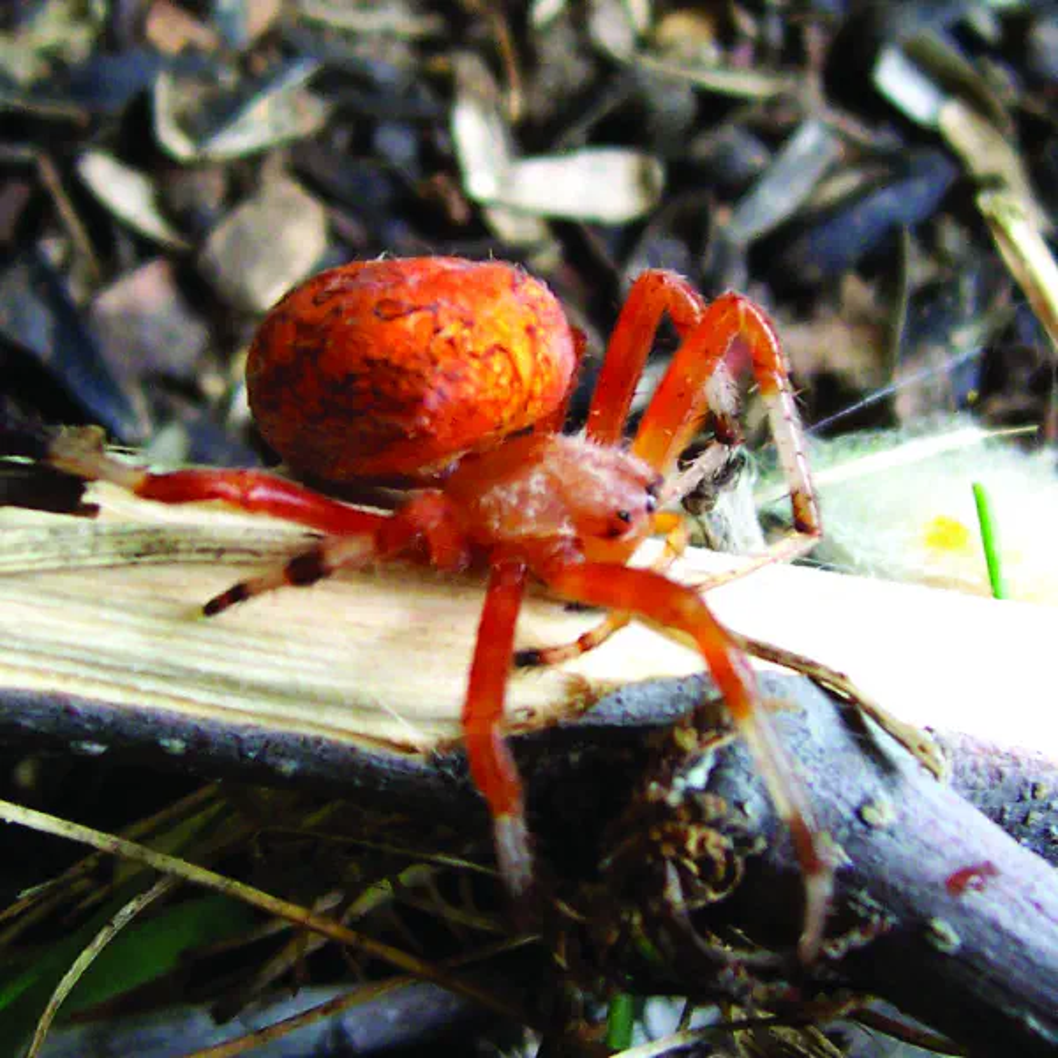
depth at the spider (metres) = 0.06
